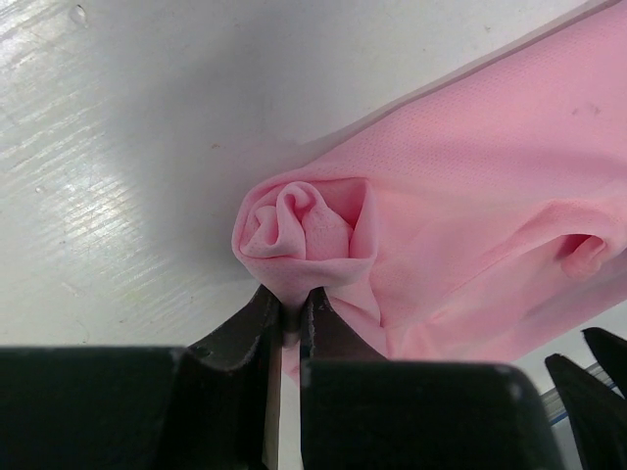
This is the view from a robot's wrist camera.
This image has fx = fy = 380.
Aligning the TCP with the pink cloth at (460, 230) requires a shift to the right.
